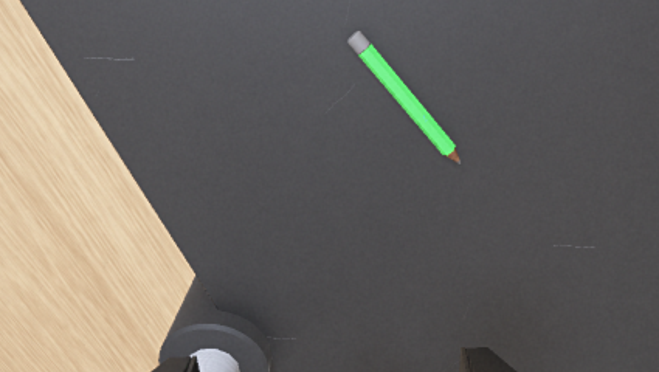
Say whether the spot at column 416, row 361 is located less than 80 cm from the camera that shot this. Write 1 for yes and 0 for no.
1
Compute the norm of the vector from the spot at column 118, row 202 to the pencil at column 402, row 95.
approx. 123.1 cm
Is the pencil at column 402, row 95 in front of the spot at column 146, row 270, as seen from the camera? Write 1 for yes and 0 for no.
1
Measure how much further back the spot at column 118, row 202 is relative to the spot at column 107, row 107.
approx. 106.6 cm
Estimate the camera's range to the spot at column 621, row 205.
approx. 42.3 cm
Estimate how far the spot at column 448, row 120 lies from the spot at column 146, row 270 in the physical scene.
approx. 131.1 cm
what depth is the spot at column 182, row 141 at
approx. 42.9 cm
Is the spot at column 448, row 120 in excess of 72 cm from the lens? Write 1 for yes and 0 for no.
0
